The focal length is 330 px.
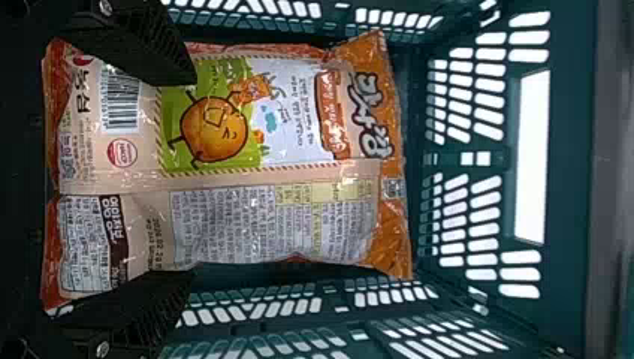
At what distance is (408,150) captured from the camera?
0.263 metres

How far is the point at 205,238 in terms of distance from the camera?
181 millimetres

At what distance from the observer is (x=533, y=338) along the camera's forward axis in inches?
6.45

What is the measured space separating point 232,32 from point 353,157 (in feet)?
0.421

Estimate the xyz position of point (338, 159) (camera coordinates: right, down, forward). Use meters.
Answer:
(0.013, -0.011, 0.192)

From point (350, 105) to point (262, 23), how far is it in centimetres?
8.8

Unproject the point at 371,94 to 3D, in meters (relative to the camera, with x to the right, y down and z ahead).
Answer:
(0.034, -0.051, 0.200)

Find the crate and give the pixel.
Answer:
[556,172]

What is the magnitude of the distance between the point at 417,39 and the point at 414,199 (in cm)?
12.5

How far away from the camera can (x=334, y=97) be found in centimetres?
19.2

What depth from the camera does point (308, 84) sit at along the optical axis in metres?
0.190

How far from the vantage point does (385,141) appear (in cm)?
20.1

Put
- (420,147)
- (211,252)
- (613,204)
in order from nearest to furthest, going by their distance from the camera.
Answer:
1. (613,204)
2. (211,252)
3. (420,147)

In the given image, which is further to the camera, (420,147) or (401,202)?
(420,147)

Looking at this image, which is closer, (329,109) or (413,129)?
(329,109)

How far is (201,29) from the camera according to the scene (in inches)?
8.80

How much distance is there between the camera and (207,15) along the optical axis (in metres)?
0.206

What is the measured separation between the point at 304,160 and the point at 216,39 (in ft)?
0.395
